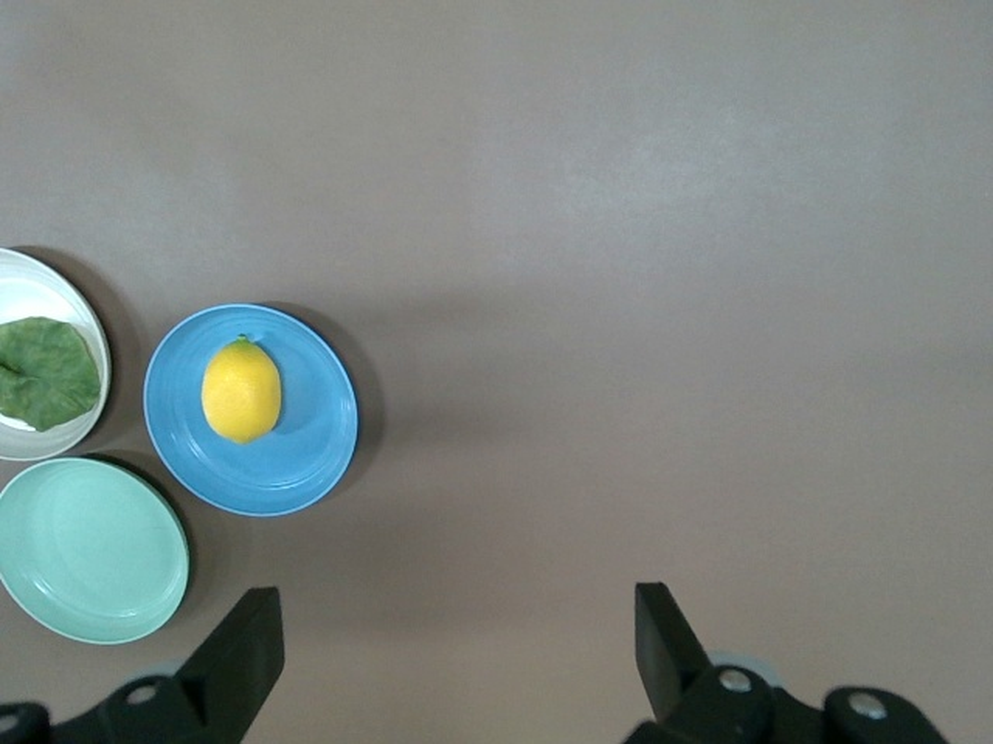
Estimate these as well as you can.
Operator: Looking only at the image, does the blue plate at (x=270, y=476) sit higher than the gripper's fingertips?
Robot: Yes.
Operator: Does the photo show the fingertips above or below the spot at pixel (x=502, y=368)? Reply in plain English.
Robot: In the photo, the fingertips are below the spot at pixel (x=502, y=368).
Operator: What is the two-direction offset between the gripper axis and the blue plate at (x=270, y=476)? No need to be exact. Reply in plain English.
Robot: Shift 201 mm to the left and 82 mm down.
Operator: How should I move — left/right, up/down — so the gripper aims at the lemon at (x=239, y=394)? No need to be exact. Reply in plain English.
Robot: 199 mm to the left and 5 mm up.
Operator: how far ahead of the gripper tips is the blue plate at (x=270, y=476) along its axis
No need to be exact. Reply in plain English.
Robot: Around 393 mm forward.
